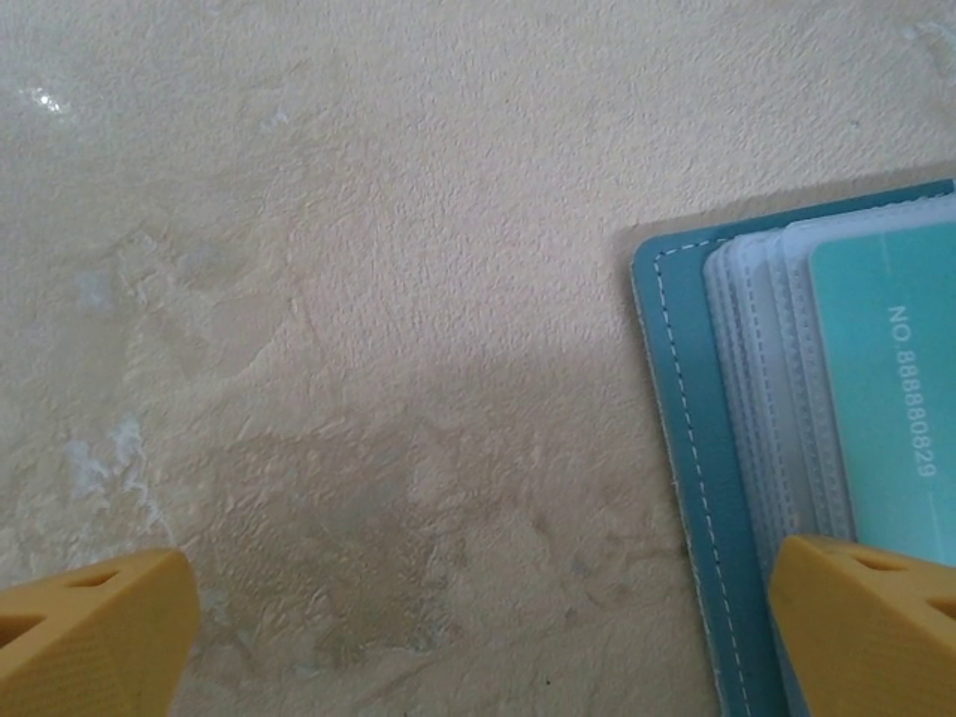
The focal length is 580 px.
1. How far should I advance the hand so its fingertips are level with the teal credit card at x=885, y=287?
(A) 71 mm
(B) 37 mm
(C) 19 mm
(C) 19 mm
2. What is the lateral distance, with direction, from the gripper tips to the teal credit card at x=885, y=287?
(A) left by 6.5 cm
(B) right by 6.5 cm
(B) right by 6.5 cm
